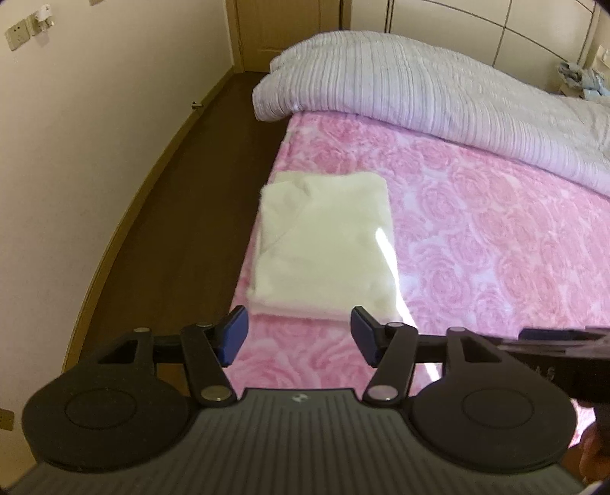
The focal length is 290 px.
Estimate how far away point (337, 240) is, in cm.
45.6
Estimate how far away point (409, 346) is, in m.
0.084
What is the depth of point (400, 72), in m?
0.672
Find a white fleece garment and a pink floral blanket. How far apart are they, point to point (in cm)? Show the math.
White fleece garment: pixel (325, 258), depth ≈ 43.5 cm
Pink floral blanket: pixel (503, 245), depth ≈ 53.9 cm
Gap in the image plane ≈ 42.5 cm
Depth gap = 53.9 − 43.5 = 10.4 cm
Total distance = √(gap in the image plane² + depth gap²) = √(42.5² + 10.4²) = 43.8 cm
